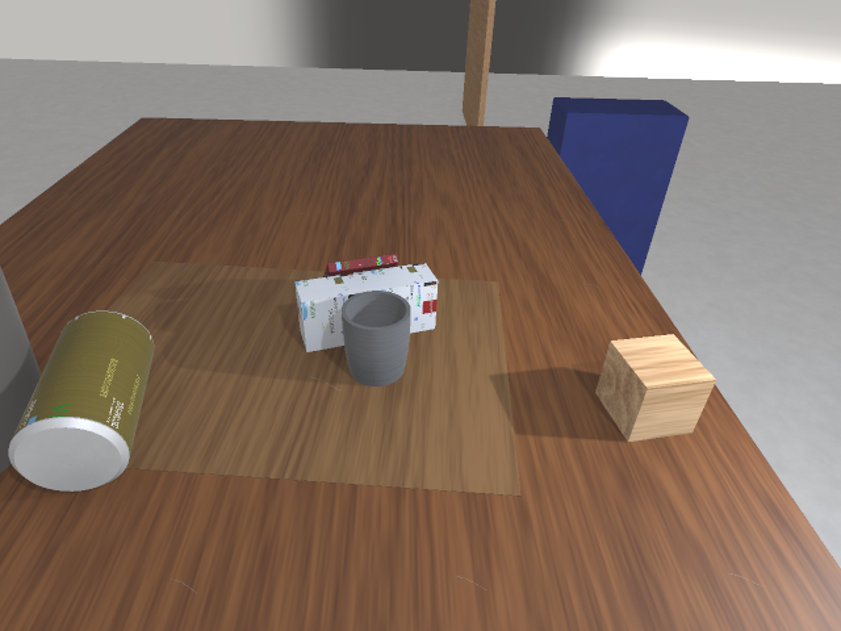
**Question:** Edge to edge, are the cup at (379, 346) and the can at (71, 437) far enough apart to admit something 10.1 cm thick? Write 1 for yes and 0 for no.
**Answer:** 1

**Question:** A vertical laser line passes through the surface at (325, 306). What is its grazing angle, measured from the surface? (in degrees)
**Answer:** 0

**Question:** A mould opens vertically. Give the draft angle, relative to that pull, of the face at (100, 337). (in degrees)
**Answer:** 74

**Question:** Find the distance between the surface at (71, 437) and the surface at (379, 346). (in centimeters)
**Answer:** 20.8

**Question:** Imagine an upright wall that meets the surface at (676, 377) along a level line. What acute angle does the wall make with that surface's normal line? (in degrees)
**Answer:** 2

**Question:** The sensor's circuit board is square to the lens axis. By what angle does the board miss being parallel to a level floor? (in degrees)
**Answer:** 55

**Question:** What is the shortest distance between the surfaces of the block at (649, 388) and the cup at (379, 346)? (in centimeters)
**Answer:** 15.7

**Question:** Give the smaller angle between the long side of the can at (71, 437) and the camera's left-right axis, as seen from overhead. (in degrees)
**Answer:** 76

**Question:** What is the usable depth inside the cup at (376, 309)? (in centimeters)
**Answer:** 5.7

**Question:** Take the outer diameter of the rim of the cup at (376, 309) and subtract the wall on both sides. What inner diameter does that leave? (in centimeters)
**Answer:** 4.8

